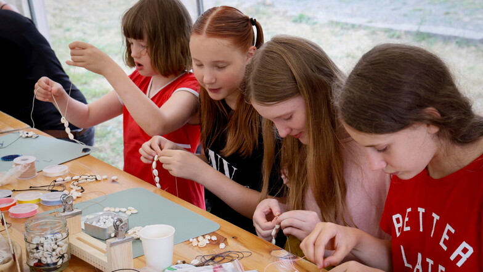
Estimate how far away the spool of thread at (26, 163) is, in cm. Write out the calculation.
Endpoints: (25, 155), (25, 179)
Actual size ≈ 8.4 cm
Apparent size = 179 − 155 = 24 px
Focal length ≈ 460 px
Depth = focal length × actual size / apparent size = 460 × 8.4 / 24 = 161.0 cm
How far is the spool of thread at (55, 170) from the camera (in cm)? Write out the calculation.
Endpoints: (42, 171), (68, 168)
Actual size ≈ 9.6 cm
Apparent size = √((68 − 42)² + (171 − 168)²) = 26 px
Depth = focal length × actual size / apparent size = 460 × 9.6 / 26 = 169.8 cm
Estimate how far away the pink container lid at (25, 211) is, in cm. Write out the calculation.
Endpoints: (8, 212), (38, 209)
Actual size ≈ 8.9 cm
Apparent size = √((38 − 8)² + (212 − 209)²) = 30 px
Depth = focal length × actual size / apparent size = 460 × 8.9 / 30 = 136.5 cm
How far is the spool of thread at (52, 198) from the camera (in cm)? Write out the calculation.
Endpoints: (41, 203), (64, 192)
Actual size ≈ 8.1 cm
Apparent size = √((64 − 41)² + (203 − 192)²) = 25 px
Depth = focal length × actual size / apparent size = 460 × 8.1 / 25 = 149.0 cm
